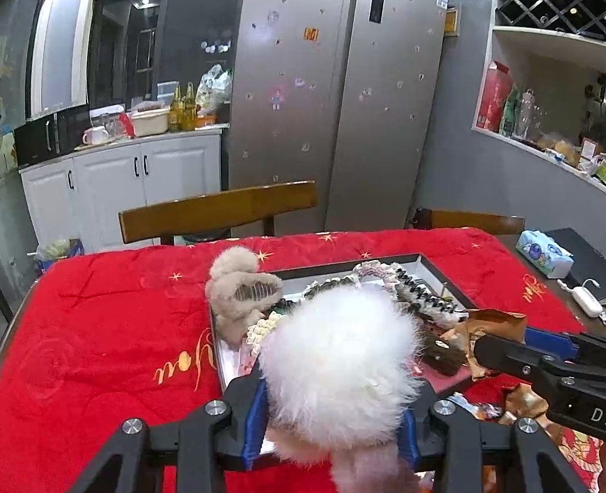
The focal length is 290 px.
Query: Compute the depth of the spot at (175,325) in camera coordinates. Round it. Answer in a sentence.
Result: The range from the camera to the spot at (175,325) is 31 cm.
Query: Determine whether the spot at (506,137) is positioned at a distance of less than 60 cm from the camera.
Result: No
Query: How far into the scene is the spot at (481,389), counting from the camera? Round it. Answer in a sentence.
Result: Judging by eye, the spot at (481,389) is 25 cm from the camera.
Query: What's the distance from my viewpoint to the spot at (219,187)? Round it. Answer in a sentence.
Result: The z-distance from the camera to the spot at (219,187) is 155 cm.
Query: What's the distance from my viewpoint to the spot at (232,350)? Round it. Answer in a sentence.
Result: The spot at (232,350) appears at a camera distance of 29 cm.
